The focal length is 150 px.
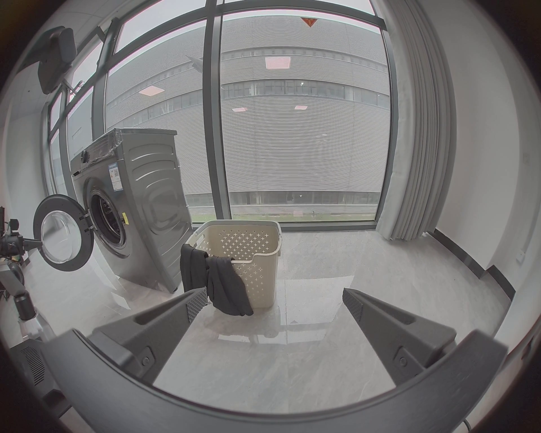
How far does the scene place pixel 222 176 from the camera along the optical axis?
3.593 ft

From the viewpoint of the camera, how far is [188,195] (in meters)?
1.24

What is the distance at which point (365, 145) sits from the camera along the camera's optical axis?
1025 millimetres

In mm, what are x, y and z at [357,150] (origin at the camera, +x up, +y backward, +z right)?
(548, -1048, 725)

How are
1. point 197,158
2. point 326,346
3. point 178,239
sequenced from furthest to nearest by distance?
point 197,158
point 178,239
point 326,346

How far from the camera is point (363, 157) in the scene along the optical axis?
1.07 m

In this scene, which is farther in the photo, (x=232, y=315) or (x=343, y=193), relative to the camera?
(x=343, y=193)

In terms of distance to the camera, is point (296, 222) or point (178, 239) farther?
point (296, 222)

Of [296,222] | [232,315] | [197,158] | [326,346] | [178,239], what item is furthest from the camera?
[296,222]

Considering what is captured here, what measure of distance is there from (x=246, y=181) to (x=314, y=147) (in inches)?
24.24

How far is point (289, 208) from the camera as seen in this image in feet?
4.22

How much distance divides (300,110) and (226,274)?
3.813ft

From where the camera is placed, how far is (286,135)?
102.4 cm

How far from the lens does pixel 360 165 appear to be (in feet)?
3.61

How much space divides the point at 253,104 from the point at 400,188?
4.147 ft

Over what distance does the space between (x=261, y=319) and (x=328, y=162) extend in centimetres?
116.6

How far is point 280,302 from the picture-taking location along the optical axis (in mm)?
657

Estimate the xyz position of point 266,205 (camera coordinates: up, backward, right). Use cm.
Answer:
(9.2, -127.6, -3.5)

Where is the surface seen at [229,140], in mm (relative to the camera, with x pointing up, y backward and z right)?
(592, -1046, -322)

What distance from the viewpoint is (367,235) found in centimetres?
115.4

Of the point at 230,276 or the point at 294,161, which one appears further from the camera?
the point at 294,161

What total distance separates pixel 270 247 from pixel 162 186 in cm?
63.1

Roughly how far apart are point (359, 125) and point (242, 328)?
1.54 meters
